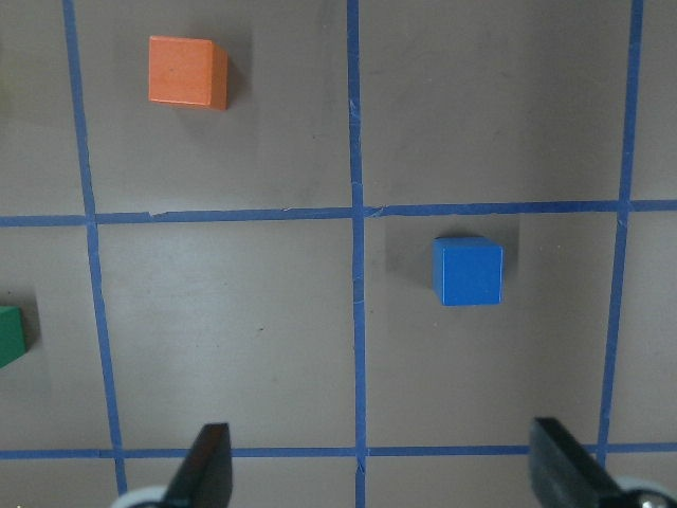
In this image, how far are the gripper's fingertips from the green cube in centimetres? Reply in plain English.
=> 43.9 cm away.
